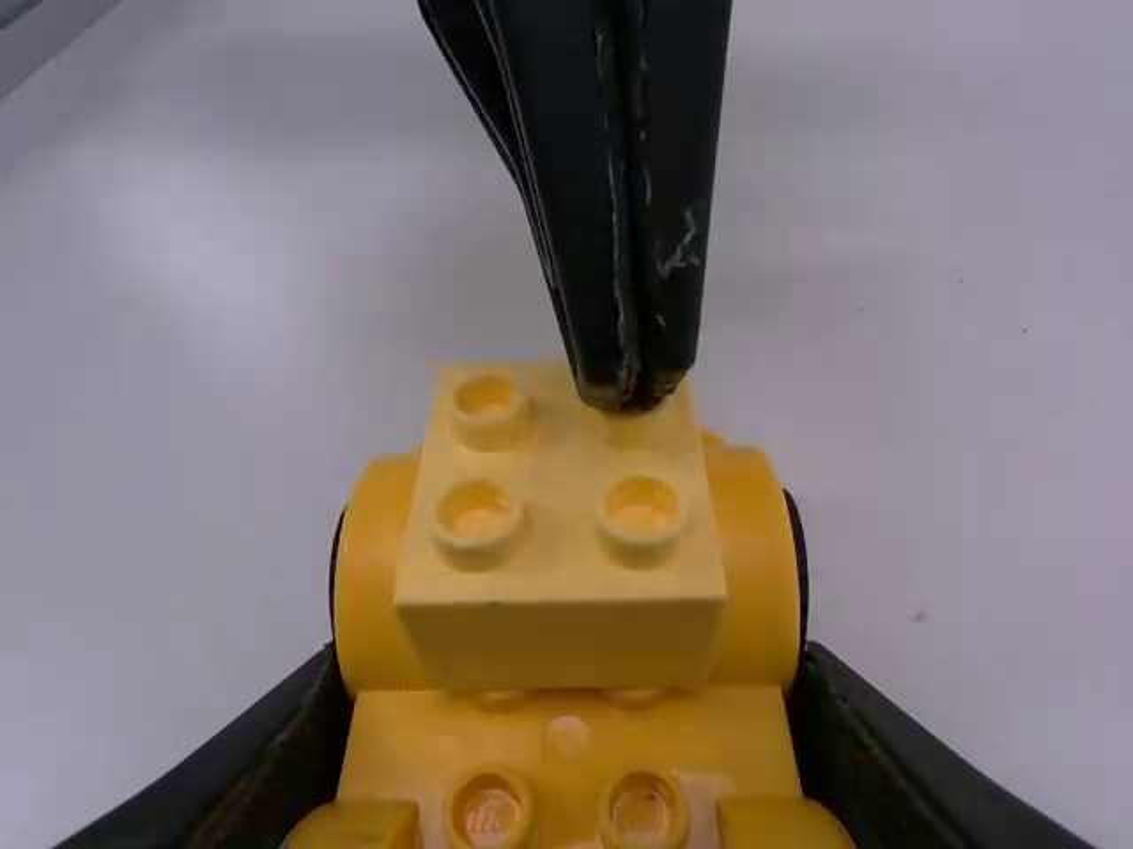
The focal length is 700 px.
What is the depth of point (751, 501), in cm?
8.7
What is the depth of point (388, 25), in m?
0.284
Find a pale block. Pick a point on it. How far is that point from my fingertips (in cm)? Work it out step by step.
Where the fingertips would meet: at (573, 687), depth ≈ 9.5 cm
Pale block: at (562, 619), depth ≈ 6.8 cm
Forward = object depth − fingertip depth = 6.8 − 9.5 = -2.7 cm
Right of the fingertips ≈ -0.1 cm
Down from the fingertips ≈ -1.6 cm
Straight-line distance = √(forward² + right² + down²) = √((-2.7)² + (-0.1)² + (-1.6)²) = 3.1 cm
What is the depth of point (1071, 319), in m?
0.148
